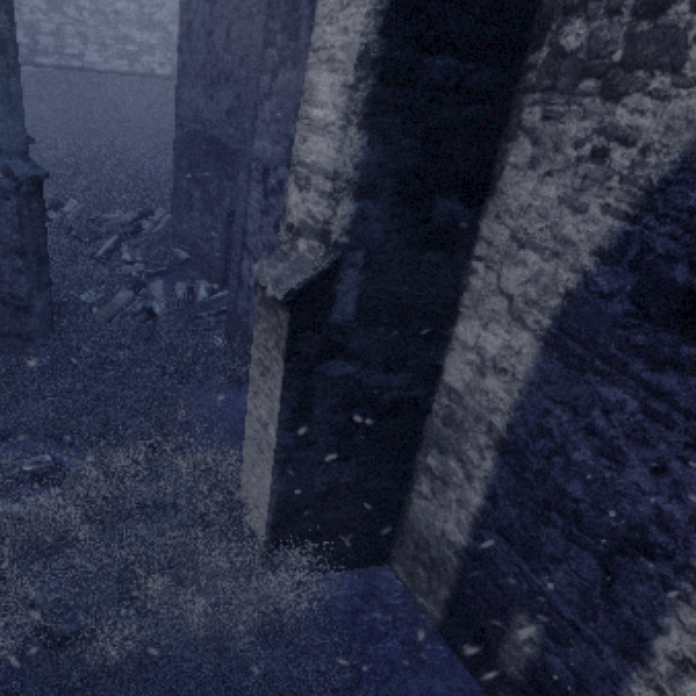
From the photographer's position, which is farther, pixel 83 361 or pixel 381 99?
pixel 83 361

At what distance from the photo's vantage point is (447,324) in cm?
467

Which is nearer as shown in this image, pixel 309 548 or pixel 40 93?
pixel 309 548

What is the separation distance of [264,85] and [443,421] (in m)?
4.65

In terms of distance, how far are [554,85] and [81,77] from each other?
30158 mm

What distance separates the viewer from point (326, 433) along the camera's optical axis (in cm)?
457

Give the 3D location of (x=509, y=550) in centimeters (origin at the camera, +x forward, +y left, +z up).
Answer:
(412, -97, -127)

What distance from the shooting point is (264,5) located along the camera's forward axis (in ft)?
24.8

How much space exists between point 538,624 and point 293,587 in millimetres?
1529

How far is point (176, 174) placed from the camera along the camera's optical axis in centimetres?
1366

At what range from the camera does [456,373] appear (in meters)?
4.61

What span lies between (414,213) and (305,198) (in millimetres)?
653

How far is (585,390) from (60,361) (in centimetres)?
554

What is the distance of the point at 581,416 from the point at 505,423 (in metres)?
0.57

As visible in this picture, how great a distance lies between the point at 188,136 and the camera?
1274cm

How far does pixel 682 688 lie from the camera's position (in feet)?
10.2

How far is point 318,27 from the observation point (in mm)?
4109

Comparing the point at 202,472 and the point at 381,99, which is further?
the point at 202,472

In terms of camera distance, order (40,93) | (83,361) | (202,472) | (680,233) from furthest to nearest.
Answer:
(40,93), (83,361), (202,472), (680,233)

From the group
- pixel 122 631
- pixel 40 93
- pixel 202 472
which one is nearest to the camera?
pixel 122 631

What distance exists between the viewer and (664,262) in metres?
3.34

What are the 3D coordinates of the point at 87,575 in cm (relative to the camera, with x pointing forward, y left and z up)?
(410, 178, -155)

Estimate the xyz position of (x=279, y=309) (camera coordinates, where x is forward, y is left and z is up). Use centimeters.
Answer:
(425, 46, 22)
